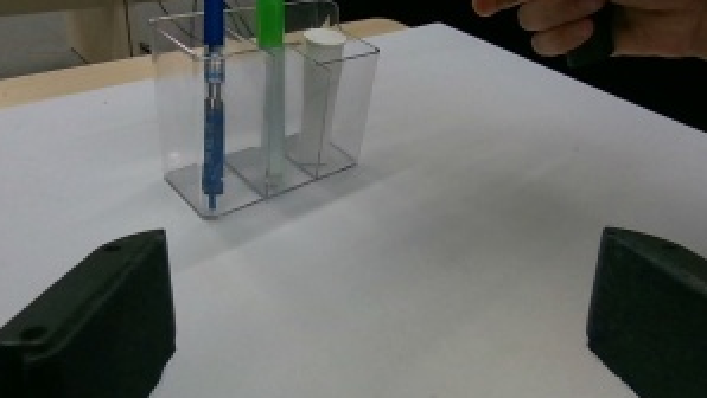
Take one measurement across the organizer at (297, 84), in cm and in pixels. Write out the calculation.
Actual size ≈ 13.1 cm
Opposite edges: (159, 120), (369, 96)
Apparent size = √((369 - 159)² + (120 - 96)²) = 211 px
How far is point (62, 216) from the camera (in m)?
0.294
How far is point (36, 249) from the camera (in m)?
0.270
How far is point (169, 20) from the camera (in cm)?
28.1
